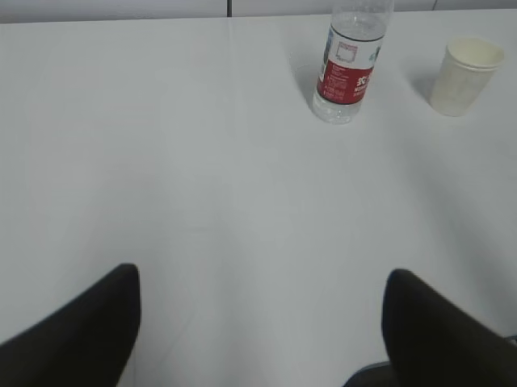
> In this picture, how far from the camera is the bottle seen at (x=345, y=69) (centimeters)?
44.3 centimeters
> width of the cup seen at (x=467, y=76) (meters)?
0.057 meters
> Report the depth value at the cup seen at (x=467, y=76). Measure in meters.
0.477 meters
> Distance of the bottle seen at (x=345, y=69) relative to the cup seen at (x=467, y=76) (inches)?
6.1 inches
